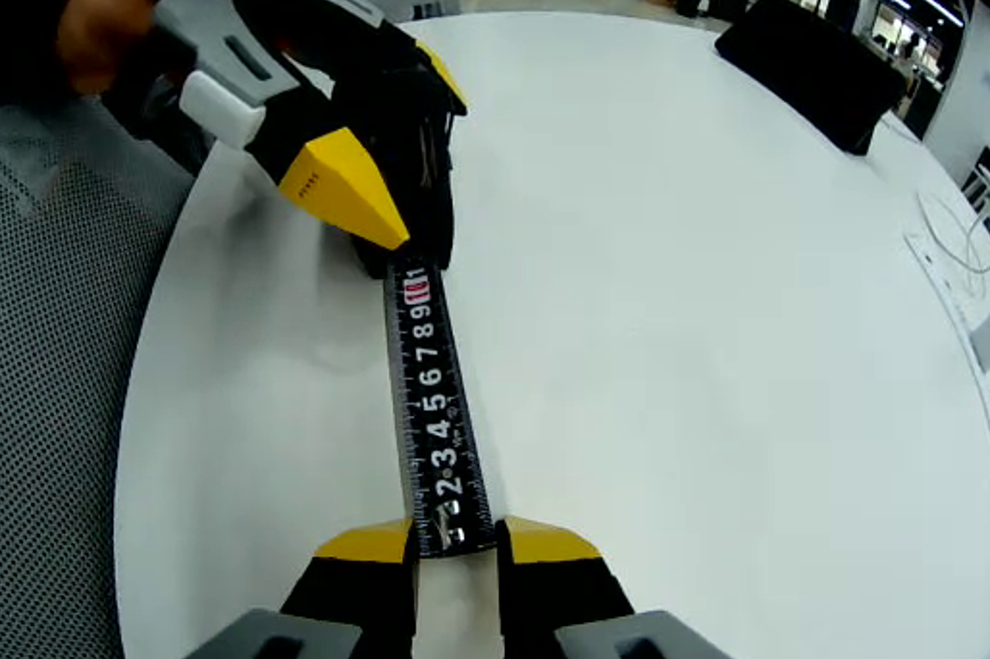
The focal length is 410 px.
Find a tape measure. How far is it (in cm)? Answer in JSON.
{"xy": [443, 486], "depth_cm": 12.0}
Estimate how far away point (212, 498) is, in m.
0.134
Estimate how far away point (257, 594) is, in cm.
11.3
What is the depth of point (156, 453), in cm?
14.5
